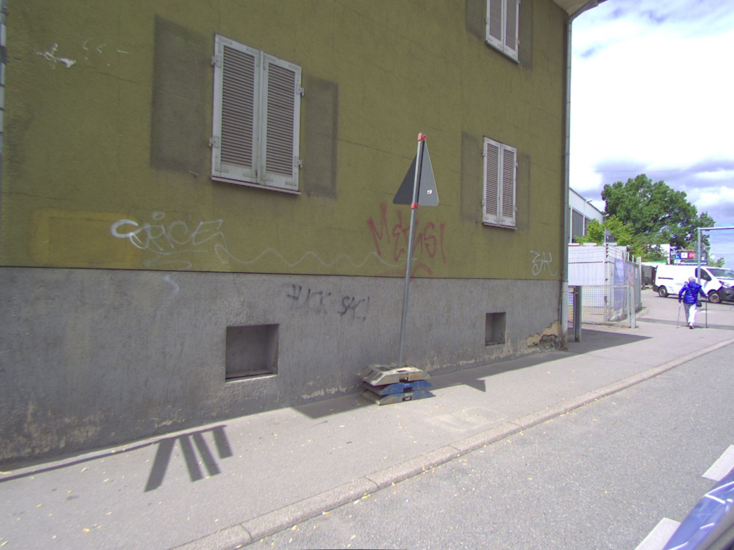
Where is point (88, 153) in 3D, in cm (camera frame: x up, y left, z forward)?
(93, 221, 355)

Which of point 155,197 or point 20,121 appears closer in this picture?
point 20,121

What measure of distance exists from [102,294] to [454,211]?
4.71m

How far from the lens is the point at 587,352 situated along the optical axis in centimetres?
873

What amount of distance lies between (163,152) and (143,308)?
4.33ft

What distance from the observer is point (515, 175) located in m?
7.80

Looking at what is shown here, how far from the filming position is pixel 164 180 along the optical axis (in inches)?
154

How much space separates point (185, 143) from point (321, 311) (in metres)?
2.17

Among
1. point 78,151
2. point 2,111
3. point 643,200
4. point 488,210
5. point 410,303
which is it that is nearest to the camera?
point 2,111

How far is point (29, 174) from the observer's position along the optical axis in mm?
3266

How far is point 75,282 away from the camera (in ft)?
11.5

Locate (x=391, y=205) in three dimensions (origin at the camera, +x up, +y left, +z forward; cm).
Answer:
(86, -30, 582)

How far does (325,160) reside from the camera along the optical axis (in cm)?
510

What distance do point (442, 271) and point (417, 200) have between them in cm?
150

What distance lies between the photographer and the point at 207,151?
165 inches

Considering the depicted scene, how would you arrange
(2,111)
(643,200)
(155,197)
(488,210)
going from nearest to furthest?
(2,111), (155,197), (488,210), (643,200)

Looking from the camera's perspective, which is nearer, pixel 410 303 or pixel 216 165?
pixel 216 165

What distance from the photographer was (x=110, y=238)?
11.9 feet

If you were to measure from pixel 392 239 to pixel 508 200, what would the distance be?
278 centimetres

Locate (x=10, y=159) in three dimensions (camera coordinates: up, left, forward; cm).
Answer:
(80, 258, 321)

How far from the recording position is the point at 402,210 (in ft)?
19.5

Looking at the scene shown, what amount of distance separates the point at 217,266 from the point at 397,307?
8.06 feet

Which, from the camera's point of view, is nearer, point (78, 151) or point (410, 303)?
point (78, 151)
